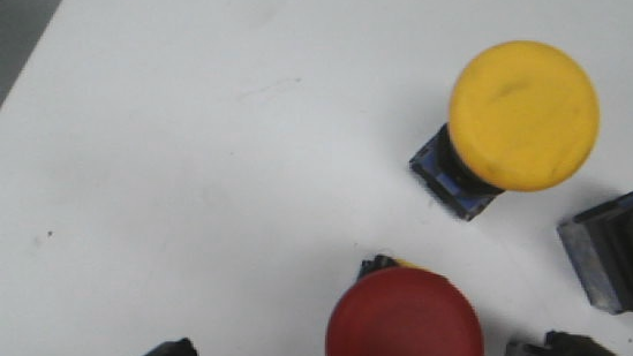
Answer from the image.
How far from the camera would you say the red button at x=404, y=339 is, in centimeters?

13.7 centimeters

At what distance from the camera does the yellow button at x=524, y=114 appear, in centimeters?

14.3 centimeters

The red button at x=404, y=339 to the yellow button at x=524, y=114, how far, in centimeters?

6.4 centimeters

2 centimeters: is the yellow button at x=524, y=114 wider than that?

Yes

